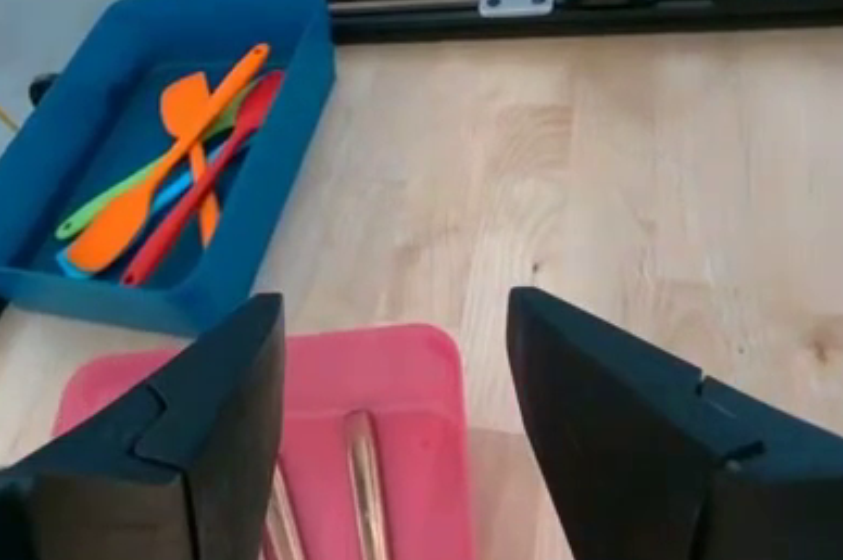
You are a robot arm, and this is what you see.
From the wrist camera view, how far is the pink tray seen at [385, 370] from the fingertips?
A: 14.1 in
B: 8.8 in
B

